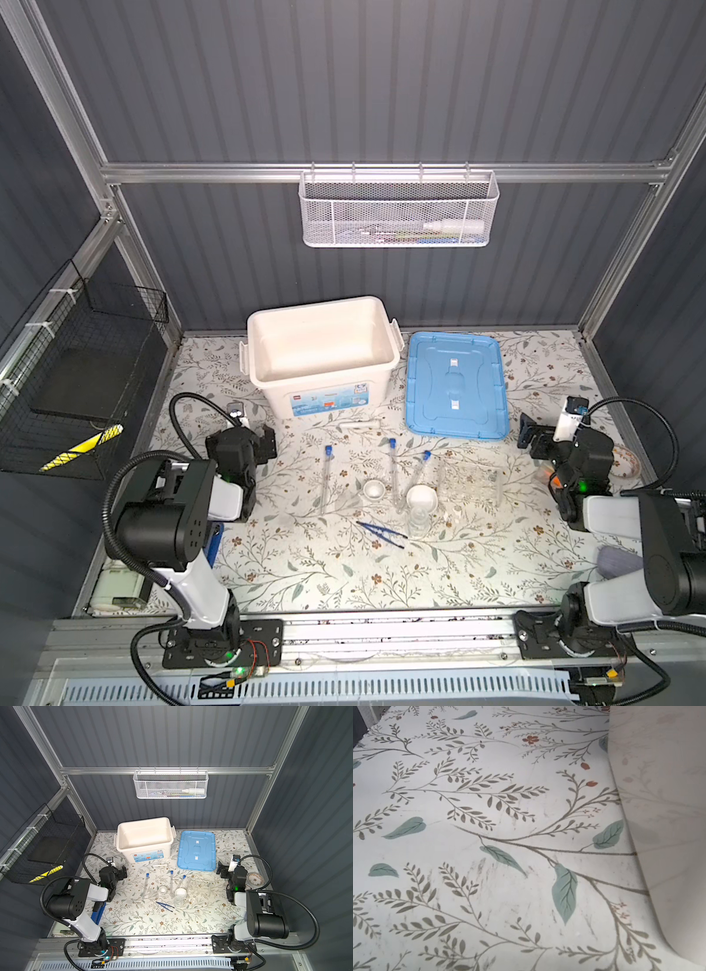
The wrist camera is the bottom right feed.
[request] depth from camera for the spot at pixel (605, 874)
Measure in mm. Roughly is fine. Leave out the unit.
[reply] 183
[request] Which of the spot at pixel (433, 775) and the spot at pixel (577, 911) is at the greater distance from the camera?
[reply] spot at pixel (433, 775)
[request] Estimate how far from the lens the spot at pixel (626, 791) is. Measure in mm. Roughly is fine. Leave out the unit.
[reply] 202
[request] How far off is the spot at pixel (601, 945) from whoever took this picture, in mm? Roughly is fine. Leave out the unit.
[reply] 153
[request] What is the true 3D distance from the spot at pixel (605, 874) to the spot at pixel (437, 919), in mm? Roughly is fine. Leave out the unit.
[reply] 105
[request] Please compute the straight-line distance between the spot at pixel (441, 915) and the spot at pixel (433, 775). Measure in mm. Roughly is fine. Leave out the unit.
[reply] 139
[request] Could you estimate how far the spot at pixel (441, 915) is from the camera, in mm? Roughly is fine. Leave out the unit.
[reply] 172
